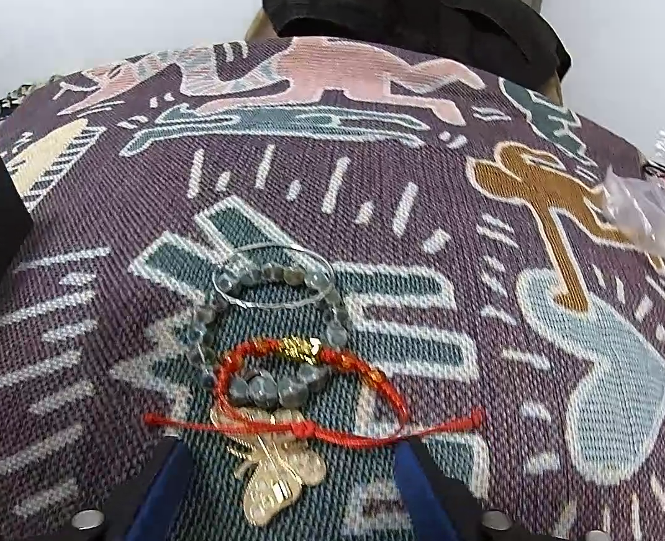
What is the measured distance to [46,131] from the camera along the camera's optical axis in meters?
0.299

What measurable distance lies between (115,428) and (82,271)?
91 millimetres

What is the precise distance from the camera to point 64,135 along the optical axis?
0.932 ft

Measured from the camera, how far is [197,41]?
1382mm

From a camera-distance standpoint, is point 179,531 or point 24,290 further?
point 24,290

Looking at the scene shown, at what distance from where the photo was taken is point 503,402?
13.2cm

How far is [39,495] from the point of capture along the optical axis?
8.7 cm

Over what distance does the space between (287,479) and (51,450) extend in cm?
9.0

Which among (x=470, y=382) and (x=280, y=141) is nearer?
(x=470, y=382)

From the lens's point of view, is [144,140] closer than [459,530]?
No

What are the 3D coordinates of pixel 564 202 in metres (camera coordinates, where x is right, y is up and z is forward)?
(0.170, 0.057, 0.242)

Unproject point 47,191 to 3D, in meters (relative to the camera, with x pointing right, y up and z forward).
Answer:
(-0.201, 0.069, 0.218)

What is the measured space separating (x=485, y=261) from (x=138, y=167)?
0.222 meters

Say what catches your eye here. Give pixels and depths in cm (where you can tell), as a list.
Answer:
- grey glass-bead bracelet (271, 316)
- red braided string bracelet (314, 390)
- gold flat pendant (282, 477): 10.4 cm

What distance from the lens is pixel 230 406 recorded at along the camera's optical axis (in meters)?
0.119

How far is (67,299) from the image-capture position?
5.92 inches

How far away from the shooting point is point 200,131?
0.266m

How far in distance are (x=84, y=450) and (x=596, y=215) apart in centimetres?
33.6
